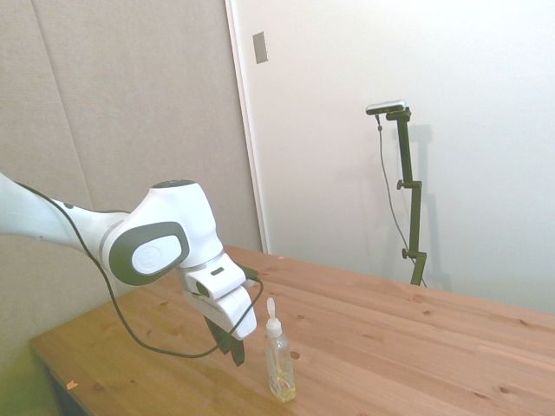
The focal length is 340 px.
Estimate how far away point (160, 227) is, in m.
0.482
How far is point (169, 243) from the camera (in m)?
0.485
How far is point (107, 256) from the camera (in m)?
0.468
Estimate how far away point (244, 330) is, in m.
0.529
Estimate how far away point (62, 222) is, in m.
0.505
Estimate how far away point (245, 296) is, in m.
0.534
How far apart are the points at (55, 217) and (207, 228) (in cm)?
21.6
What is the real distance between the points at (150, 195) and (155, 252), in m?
0.091
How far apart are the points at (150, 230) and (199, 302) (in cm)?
20.4
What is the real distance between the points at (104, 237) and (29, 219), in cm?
9.8
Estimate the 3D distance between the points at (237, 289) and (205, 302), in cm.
9.3
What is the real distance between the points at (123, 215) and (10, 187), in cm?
15.6
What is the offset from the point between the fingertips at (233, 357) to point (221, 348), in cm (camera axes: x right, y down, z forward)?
-2.4, -1.3, 0.8
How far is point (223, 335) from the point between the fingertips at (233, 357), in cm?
4.4
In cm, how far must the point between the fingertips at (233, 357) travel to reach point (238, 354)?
4.6
